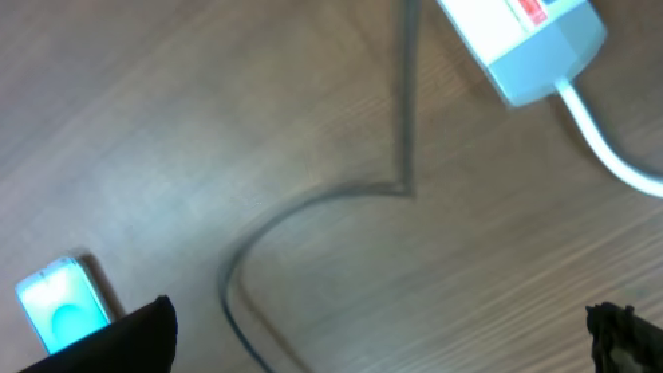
- The phone at (58, 293) closer than 22 in to the fingertips?
- Yes.
